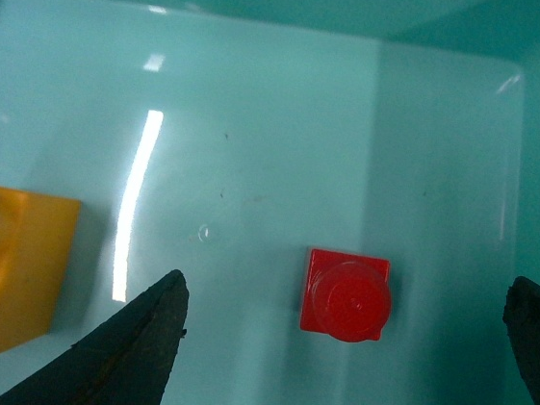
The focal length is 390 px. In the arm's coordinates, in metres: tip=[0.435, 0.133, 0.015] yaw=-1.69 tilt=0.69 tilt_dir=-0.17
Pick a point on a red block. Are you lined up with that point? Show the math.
Red block: pixel (347, 295)
Where the gripper would land, going straight down: (330, 280)
Error right in the image ~ 0.006 m
Error up in the image ~ -0.005 m
Image right, in the arm's axes = (cos(yaw), sin(yaw)) = (cos(-1.69), sin(-1.69)) = (-0.119, -0.993)
Image up, in the arm's axes = (-sin(yaw), cos(yaw)) = (0.993, -0.119)
Move = error right * image right + error up * image up = 0.006 * (-0.119, -0.993) + (-0.005) * (0.993, -0.119) = (-0.006, -0.005) m
Goal = tip + move = (0.435, 0.133) + (-0.006, -0.005) = (0.429, 0.128) m
Distance to move = sqrt((-0.006)**2 + (-0.005)**2) = 0.008 m
Lined up (within 0.02 m)? 0.008 < 0.02, so yes
